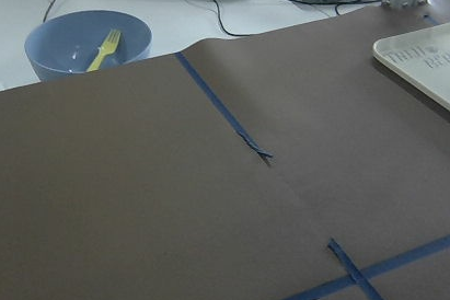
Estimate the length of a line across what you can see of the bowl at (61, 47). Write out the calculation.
True size ≈ 19.2 cm
Edge pixels: (27, 53), (148, 28)
Size in pixels = sqrt((148 - 27)^2 + (53 - 28)^2) = 124 px
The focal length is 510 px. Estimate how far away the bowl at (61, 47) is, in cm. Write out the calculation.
Depth = focal length * true size / size in pixels = 510 * 19.2 / 124 = 79.0 cm
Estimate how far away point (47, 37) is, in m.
0.816
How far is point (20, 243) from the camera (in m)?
0.466
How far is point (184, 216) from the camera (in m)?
0.486
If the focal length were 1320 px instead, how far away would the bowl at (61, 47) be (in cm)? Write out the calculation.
Depth = focal length * true size / size in pixels = 1320 * 19.2 / 124 = 204.4 cm
